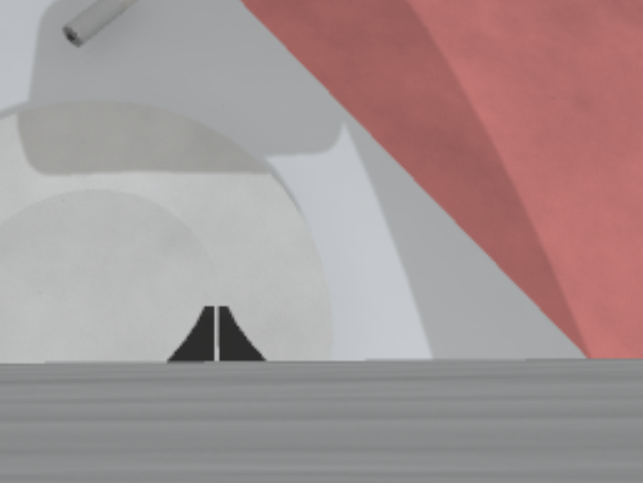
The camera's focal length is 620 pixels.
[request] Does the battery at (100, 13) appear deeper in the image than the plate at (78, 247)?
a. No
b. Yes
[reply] b
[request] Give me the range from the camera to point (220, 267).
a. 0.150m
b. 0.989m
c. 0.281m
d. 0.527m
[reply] c
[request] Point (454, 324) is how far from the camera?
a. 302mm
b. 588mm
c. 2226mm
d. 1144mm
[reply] a
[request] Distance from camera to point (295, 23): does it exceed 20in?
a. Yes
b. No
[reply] b
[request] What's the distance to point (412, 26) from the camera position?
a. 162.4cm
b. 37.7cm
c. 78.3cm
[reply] b
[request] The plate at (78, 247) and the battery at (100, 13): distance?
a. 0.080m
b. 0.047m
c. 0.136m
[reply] c
